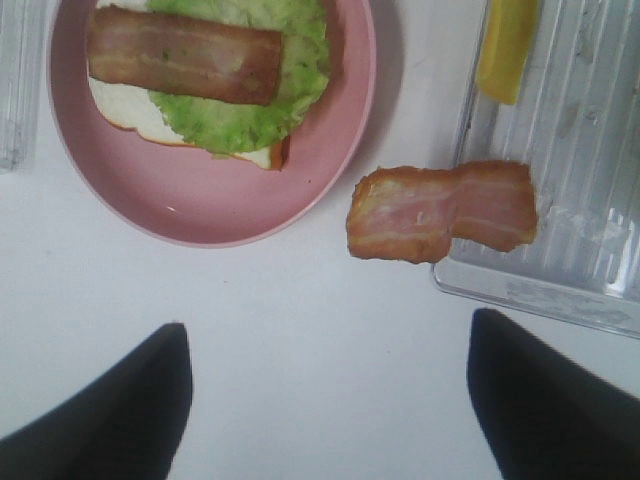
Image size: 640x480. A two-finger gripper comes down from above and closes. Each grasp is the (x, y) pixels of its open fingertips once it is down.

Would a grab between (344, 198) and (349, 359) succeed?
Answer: No

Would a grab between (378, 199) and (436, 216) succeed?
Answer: No

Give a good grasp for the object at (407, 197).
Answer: [[337, 196], [480, 223]]

